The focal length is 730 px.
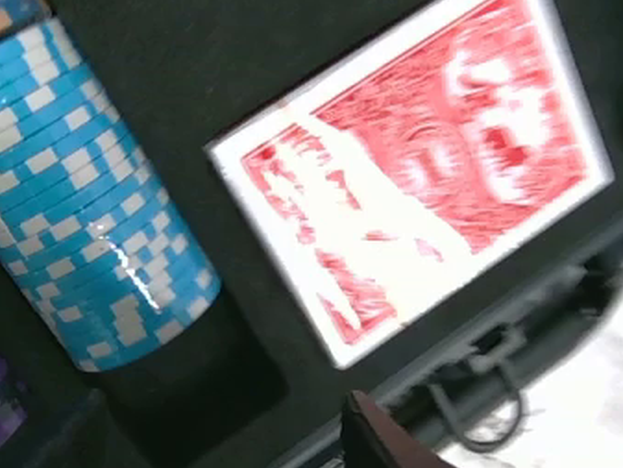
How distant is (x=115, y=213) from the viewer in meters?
0.147

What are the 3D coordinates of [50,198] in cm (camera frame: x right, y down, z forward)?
(-5.2, -0.7, 14.2)

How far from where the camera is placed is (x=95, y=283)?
5.80 inches

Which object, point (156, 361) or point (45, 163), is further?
point (156, 361)

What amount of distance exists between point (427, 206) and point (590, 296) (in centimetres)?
10.3

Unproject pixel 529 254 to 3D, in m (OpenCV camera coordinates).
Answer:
(0.059, 0.006, 0.204)

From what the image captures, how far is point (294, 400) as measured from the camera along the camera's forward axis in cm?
18.5

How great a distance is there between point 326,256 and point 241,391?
1.62 inches

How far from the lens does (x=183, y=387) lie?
0.582ft

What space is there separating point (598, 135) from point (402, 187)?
6.2 cm

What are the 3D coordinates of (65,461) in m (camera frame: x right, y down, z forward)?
(-0.040, 0.037, 0.111)

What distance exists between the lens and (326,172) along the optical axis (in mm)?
173

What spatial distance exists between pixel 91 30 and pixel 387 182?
76 millimetres

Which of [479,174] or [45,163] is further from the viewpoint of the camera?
[479,174]

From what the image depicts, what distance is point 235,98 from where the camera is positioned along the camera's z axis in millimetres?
169

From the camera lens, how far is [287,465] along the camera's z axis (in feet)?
0.610

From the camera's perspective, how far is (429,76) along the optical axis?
0.179 metres

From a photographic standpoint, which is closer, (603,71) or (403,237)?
(403,237)

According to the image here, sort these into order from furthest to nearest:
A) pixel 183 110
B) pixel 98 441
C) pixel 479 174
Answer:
pixel 479 174, pixel 183 110, pixel 98 441

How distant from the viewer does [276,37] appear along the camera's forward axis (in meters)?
0.170

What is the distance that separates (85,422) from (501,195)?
0.119 metres

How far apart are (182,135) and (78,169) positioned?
29 mm

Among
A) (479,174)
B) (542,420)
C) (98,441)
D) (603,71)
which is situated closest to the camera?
(98,441)
